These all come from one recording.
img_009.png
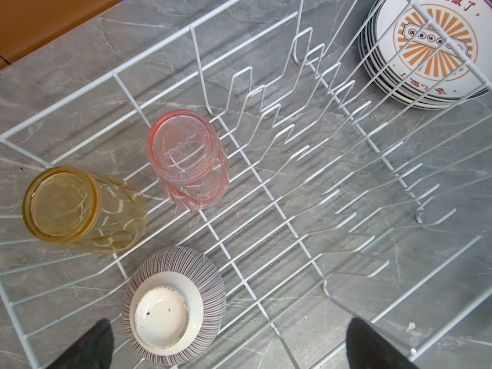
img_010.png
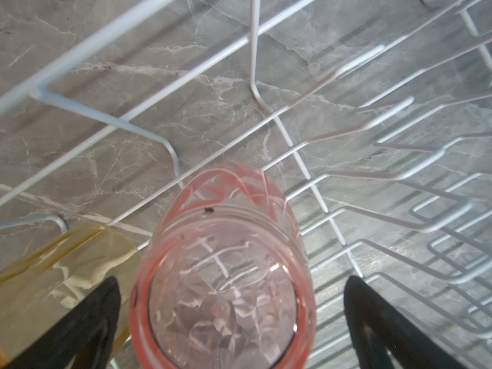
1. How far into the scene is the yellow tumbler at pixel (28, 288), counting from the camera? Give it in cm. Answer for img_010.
10.8 centimetres
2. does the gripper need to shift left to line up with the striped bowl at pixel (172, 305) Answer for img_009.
yes
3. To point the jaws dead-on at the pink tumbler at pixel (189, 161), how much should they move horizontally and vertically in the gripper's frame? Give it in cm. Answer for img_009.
left 3.3 centimetres; up 2.1 centimetres
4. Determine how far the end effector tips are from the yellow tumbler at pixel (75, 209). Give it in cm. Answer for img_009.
17.4 centimetres
